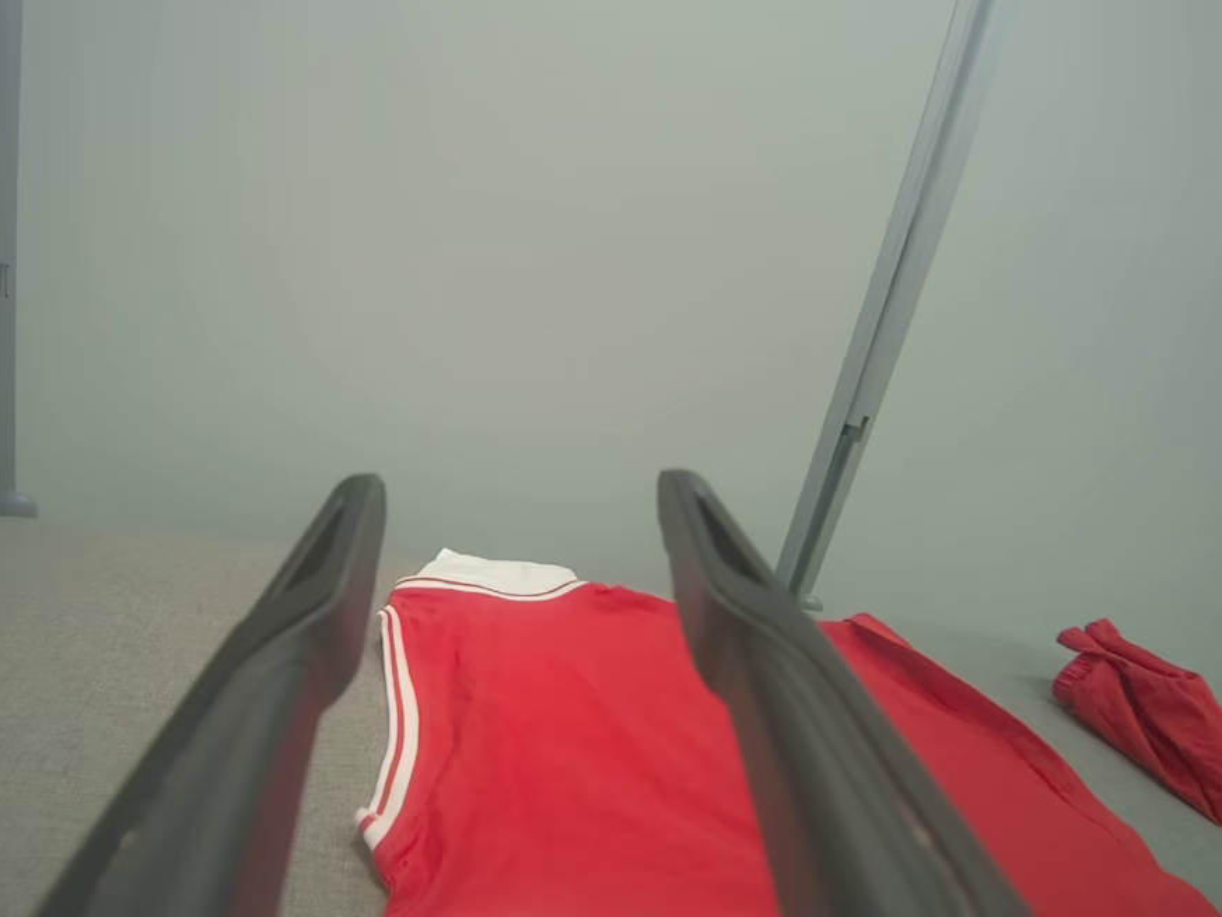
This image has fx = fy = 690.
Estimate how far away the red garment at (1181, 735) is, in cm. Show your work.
Actual size ≈ 6.6 cm
Opposite edges: (1152, 773), (1213, 695)
Size in pixels = √((1213 - 1152)² + (773 - 695)²) = 99 px
Distance from the camera = focal length × actual size / size in pixels = 690 × 6.6 / 99 = 46.0 cm
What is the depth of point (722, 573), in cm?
8.3
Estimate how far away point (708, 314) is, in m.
0.803
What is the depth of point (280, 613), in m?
0.080
